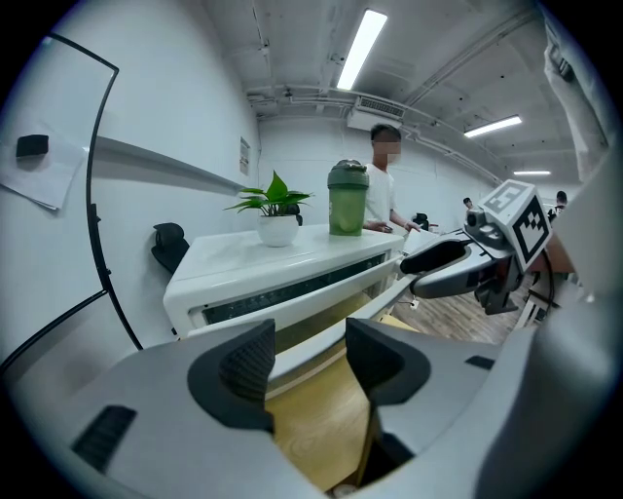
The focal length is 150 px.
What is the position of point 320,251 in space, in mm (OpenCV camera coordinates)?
(14, 7, 199)

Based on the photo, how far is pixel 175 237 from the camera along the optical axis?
889 millimetres

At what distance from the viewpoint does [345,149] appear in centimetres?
275.8

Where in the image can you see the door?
(375, 296)

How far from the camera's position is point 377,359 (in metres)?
0.059

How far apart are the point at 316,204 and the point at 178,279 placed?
3071mm

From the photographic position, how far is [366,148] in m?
2.758

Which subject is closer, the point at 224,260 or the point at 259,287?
the point at 259,287

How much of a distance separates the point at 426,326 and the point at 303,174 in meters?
3.189

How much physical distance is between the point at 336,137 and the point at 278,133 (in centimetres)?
122.7

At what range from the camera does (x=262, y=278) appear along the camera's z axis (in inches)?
5.32

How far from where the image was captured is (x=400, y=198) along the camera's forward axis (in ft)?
9.975

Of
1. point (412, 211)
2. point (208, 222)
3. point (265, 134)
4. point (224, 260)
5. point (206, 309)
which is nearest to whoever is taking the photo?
point (206, 309)

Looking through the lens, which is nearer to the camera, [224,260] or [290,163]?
[224,260]

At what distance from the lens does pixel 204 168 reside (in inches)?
44.70

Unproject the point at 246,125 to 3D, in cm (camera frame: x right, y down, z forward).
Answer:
(-108.2, -207.9, 196.5)

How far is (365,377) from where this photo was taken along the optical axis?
0.066m

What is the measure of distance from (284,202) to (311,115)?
3.575 meters
